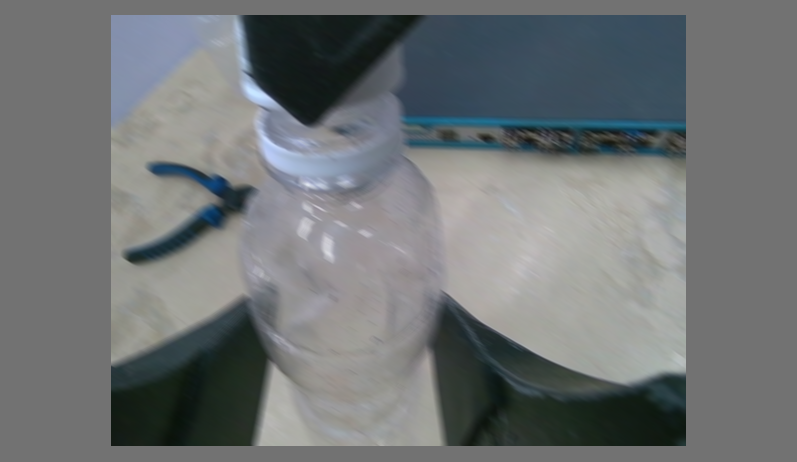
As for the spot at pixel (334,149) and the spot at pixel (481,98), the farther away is the spot at pixel (481,98).
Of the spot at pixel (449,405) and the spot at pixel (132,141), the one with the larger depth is the spot at pixel (132,141).
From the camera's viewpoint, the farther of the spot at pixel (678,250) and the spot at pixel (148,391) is the spot at pixel (678,250).
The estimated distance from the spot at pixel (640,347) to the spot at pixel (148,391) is 13.1 in.
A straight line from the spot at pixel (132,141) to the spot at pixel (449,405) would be 20.6 in long.
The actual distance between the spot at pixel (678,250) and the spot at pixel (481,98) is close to 8.1 in.
